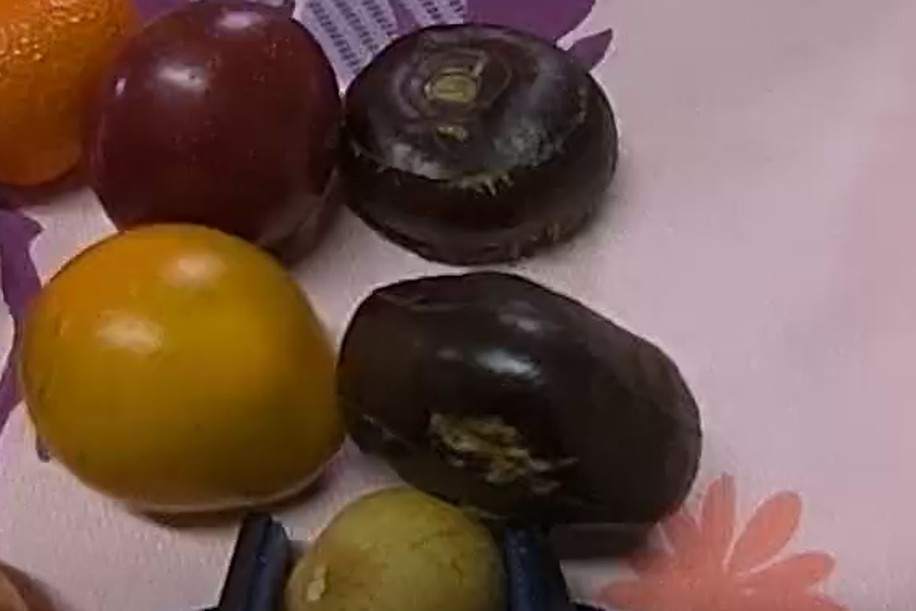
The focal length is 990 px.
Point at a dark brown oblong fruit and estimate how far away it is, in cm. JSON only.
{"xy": [518, 424], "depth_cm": 10.4}
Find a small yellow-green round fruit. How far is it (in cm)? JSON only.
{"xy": [392, 605], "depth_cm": 10.4}
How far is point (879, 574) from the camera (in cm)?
12.2
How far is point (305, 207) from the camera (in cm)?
14.5
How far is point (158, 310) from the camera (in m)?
0.12
